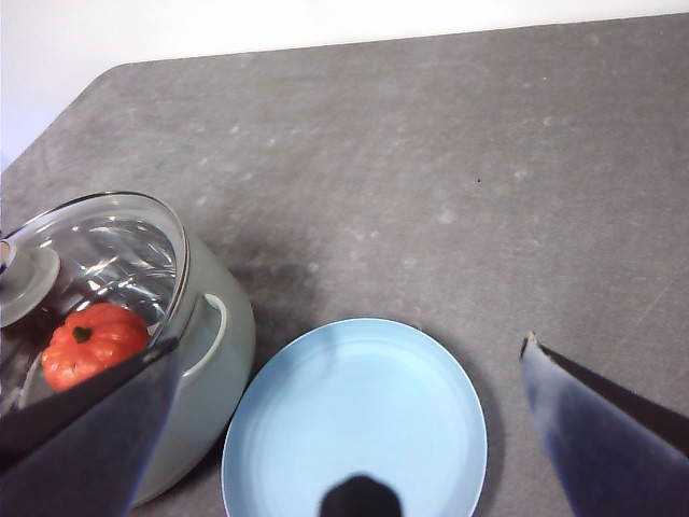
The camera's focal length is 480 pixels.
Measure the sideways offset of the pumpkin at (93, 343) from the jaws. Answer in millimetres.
Left: 199 millimetres

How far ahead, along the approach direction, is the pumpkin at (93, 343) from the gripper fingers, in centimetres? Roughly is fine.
21 centimetres

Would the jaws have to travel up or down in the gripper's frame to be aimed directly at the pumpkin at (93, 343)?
Down

